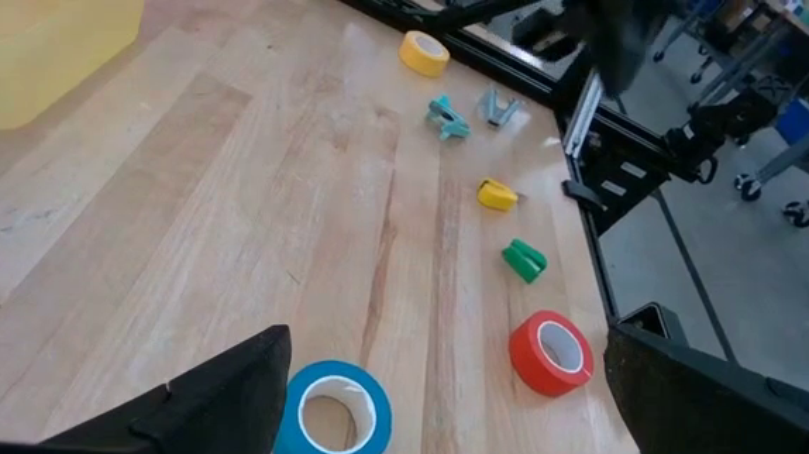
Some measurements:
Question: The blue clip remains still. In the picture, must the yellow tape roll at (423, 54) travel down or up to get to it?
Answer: down

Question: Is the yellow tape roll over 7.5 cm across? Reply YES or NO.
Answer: NO

